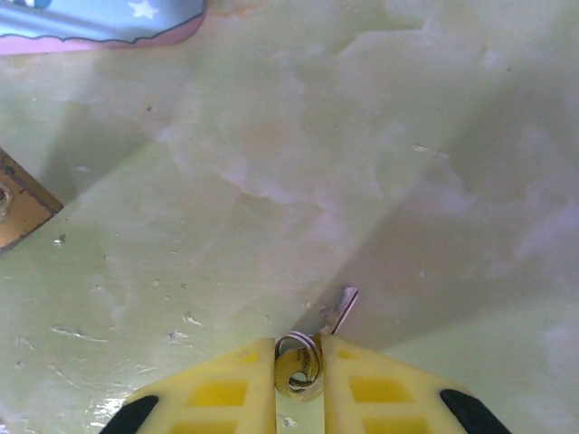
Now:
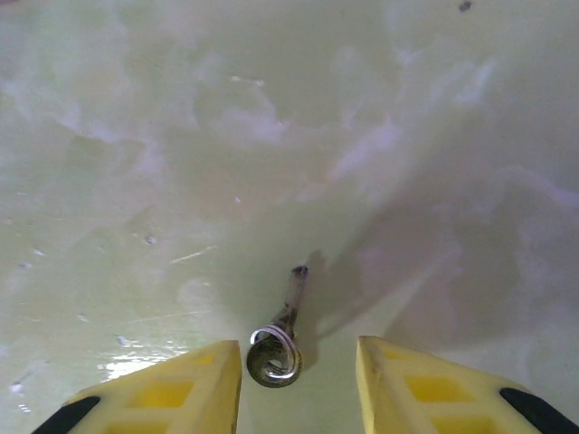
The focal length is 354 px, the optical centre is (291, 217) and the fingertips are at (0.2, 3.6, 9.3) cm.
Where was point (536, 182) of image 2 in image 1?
out of view
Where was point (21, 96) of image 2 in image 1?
[177, 144]
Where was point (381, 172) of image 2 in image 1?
[566, 253]
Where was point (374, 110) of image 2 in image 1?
[559, 192]
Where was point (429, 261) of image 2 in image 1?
out of view
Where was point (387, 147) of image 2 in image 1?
[570, 230]
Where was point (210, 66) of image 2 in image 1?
[394, 133]
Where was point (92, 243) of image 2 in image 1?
[258, 313]
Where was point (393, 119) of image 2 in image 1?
[578, 202]
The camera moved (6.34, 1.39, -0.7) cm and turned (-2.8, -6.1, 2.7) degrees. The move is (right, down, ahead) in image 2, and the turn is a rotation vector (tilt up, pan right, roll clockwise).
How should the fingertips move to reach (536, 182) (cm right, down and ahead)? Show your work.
In image 1: out of view, so can't triangulate
Depth ≈ 9.2 cm
Right of the camera = (x - centre x) × depth / focal length = (536 - 291) × 9.2 / 354 = 6.4 cm
Down from the camera = (y - centre y) × depth / focal length = (182 - 217) × 9.2 / 354 = -0.9 cm
Offset = (right, down, depth) - fingertips = (6.4, -0.9, 9.2) - (0.2, 3.6, 9.3) = (6.2, -4.5, -0.1) cm
If I closed now, would that point be between the fingertips? no
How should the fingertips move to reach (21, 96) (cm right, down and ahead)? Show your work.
In image 1: (177, 144)
Lens distortion: small
Without the rotation = (177, 144) rotated by (2.8, 6.1, -2.7) degrees = (213, 133)
Disparity in x = 213 - 21 = 192 px
Pixels from centre = 213 - 291 = -78 px
Depth = (focal length × move right - pixels from centre × move ahead) / disparity = (354 × 6.34 - (-78) × (-0.7)) / 192 = (2244.36 - 54.6) / 192 = 2189.76 / 192 = 11.4 cm
Right of the camera ≈ -8.9 cm
Down from the camera ≈ -4.0 cm
Offset = (right, down, depth) - fingertips = (-8.9, -4.0, 11.4) - (0.2, 3.6, 9.3) = (-9.1, -7.6, 2.1) cm
If I closed now, would that point be between the fingertips? no
